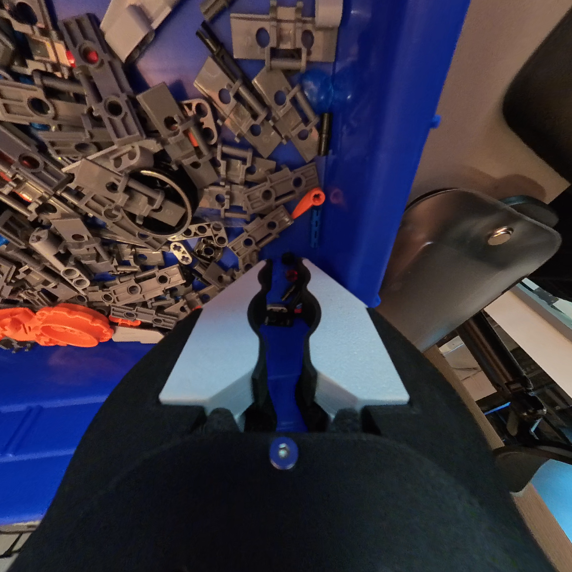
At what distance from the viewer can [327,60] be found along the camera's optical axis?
90mm

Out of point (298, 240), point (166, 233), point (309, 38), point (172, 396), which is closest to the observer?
point (172, 396)

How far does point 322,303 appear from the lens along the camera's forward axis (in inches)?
3.83

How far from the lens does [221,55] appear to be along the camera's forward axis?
0.09 metres

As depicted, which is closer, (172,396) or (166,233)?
(172,396)

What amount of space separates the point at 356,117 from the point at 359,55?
16mm

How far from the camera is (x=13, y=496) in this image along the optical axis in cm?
11.5

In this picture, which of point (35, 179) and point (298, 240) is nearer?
point (35, 179)

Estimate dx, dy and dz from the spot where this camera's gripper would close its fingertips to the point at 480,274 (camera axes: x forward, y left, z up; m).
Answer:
(0.001, -0.124, -0.008)

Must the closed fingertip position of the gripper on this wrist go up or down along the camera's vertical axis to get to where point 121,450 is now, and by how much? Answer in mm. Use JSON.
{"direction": "down", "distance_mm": 52}

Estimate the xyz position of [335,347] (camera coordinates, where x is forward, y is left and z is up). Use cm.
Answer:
(7.8, -1.6, -2.0)

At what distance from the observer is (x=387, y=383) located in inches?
2.63

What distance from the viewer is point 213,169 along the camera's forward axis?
0.11 meters

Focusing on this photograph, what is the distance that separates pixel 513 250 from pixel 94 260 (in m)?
0.23

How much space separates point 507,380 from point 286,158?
10.87 inches

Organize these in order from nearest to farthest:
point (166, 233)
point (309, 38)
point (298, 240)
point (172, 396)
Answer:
point (172, 396), point (309, 38), point (166, 233), point (298, 240)

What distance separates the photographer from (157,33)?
8.4 cm

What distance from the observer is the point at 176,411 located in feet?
0.20

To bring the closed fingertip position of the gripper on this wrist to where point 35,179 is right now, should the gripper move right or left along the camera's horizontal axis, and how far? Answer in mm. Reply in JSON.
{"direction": "left", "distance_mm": 99}

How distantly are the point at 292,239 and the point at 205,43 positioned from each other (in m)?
0.09

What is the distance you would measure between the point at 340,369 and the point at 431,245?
10.4 cm

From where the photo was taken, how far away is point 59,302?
149 millimetres

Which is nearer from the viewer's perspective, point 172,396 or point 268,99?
point 172,396

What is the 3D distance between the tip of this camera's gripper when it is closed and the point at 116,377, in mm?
133

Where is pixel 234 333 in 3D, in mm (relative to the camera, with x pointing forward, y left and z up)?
(83, 18, -16)

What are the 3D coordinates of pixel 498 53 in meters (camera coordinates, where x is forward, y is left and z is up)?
(0.100, -0.088, 0.097)

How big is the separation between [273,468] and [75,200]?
132 millimetres
